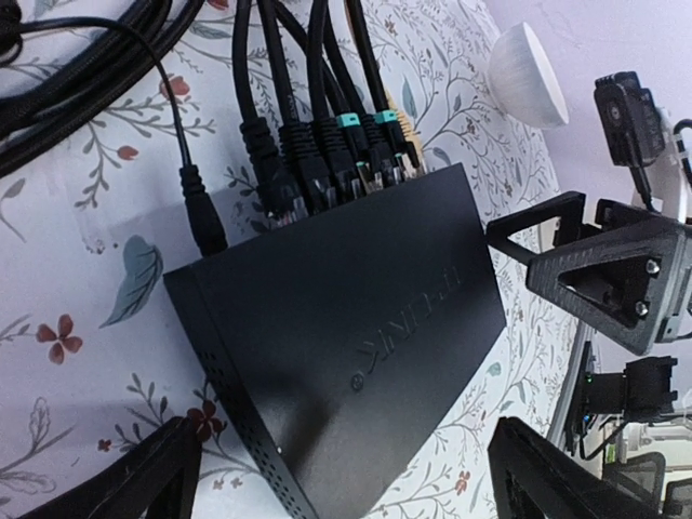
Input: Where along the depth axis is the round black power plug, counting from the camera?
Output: About 3.9 inches.
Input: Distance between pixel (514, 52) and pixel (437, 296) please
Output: About 10.9 inches.
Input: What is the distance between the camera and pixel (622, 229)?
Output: About 5.6 inches.
